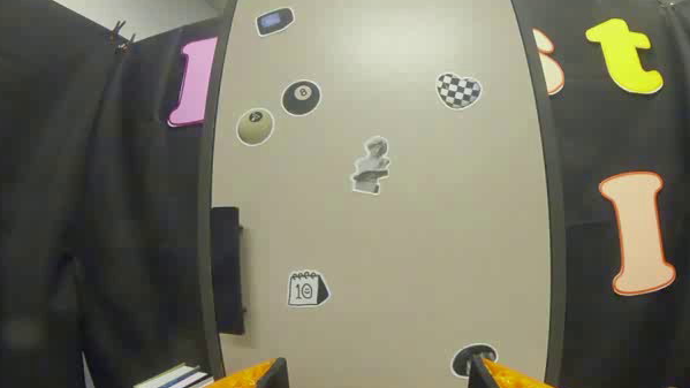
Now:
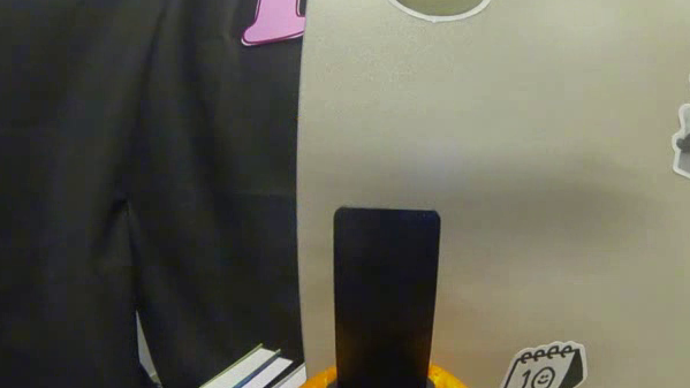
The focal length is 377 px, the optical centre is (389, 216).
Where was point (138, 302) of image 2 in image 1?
[84, 343]
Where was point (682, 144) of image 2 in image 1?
[357, 178]
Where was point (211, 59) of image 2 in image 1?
[143, 138]
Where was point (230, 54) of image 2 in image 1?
[159, 134]
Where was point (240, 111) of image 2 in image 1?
[164, 180]
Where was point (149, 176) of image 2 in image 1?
[92, 232]
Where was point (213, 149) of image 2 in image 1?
[143, 210]
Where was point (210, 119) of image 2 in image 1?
[141, 186]
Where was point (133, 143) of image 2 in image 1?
[79, 203]
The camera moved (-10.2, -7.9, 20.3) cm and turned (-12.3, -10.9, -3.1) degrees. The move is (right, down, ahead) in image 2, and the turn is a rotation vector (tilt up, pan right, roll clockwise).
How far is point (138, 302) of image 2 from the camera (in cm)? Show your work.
Same point in image 1: (84, 343)
Lens distortion: too large to triangulate
Estimated depth ≈ 82.7 cm
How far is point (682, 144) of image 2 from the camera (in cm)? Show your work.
Same point in image 1: (357, 178)
Lens distortion: too large to triangulate
Estimated depth ≈ 14.1 cm
